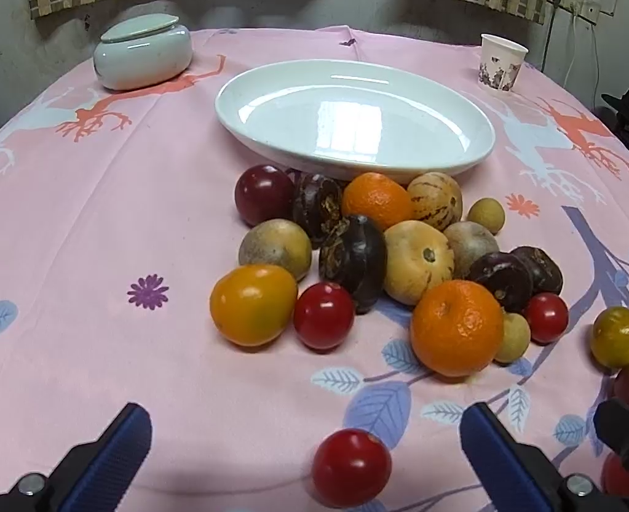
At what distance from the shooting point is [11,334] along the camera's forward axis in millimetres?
167

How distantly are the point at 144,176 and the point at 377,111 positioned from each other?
23.8cm

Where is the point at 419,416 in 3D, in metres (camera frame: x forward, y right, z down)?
(0.159, 0.049, 0.073)

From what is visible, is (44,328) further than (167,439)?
Yes

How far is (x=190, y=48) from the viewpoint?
446mm

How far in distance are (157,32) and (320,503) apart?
0.511 m

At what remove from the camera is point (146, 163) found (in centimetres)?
29.0

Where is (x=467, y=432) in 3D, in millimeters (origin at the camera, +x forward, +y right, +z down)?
(100, 48, 53)

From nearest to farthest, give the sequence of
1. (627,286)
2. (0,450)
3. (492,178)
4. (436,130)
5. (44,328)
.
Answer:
(0,450) → (44,328) → (627,286) → (492,178) → (436,130)

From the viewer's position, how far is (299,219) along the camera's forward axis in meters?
0.220

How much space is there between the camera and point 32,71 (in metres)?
0.924

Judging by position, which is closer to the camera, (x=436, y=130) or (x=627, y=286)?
(x=627, y=286)

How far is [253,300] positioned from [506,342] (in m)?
0.128

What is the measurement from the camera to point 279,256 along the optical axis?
19.5cm

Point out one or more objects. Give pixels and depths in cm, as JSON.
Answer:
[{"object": "paper cup", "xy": [503, 61], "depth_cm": 44.3}, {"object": "empty white oval plate", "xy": [354, 119], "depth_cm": 35.4}, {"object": "small red tomato", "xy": [352, 468], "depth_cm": 12.2}, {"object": "pink cloth", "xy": [28, 276], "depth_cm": 19.8}, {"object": "pale lidded jar", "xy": [143, 57], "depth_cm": 39.3}]

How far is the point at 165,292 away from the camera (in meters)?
0.203

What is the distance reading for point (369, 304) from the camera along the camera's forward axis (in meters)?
0.192

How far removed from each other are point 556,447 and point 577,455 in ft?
0.049
